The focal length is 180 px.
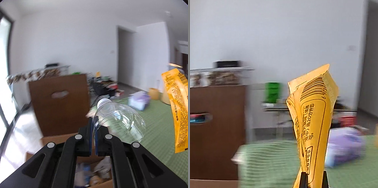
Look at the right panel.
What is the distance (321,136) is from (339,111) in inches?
87.64

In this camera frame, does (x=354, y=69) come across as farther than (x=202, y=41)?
Yes

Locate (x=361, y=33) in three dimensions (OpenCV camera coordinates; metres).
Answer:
(1.193, -1.027, 2.611)

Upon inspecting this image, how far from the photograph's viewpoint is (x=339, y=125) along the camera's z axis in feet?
5.463

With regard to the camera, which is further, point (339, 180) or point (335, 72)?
point (335, 72)

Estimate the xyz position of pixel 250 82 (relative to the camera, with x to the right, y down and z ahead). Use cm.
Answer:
(-45.7, -16.0, 240.0)

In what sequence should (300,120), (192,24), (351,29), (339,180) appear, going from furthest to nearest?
(351,29)
(192,24)
(339,180)
(300,120)

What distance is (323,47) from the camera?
99.57 inches

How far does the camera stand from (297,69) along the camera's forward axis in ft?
8.236

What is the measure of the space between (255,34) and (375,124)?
9.091ft

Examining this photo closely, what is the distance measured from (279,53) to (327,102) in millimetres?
2367

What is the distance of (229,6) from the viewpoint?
2.160 metres

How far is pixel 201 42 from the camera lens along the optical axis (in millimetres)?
2165

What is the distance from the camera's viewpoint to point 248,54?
2333mm

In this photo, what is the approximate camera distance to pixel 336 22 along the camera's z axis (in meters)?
2.498

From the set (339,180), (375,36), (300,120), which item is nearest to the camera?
(300,120)

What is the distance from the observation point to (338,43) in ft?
8.407

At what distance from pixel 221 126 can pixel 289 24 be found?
2083 millimetres

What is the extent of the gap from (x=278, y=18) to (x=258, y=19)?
0.886 feet

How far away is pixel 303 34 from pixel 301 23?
0.162 meters

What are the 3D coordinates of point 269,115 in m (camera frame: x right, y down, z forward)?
(-0.210, 0.298, 2.535)

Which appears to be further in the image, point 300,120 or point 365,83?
point 365,83

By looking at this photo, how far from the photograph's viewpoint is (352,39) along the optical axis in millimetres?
2601
